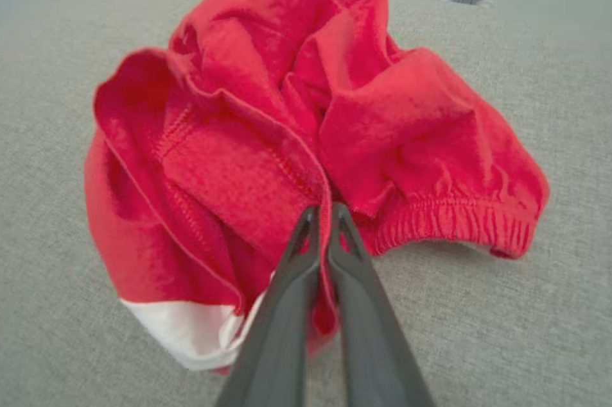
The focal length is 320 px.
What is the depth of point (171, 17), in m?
0.303
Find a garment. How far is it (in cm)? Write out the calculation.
Pixel: (261, 118)
Edge pixels: (136, 316), (439, 57)
Apparent span = √((439 - 136)² + (316 - 57)²) = 399 px
Real span ≈ 14.9 cm
Depth = focal length · real span / apparent span = 320 · 14.9 / 399 = 11.9 cm
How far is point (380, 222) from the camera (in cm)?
14.1
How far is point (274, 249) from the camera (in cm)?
11.4
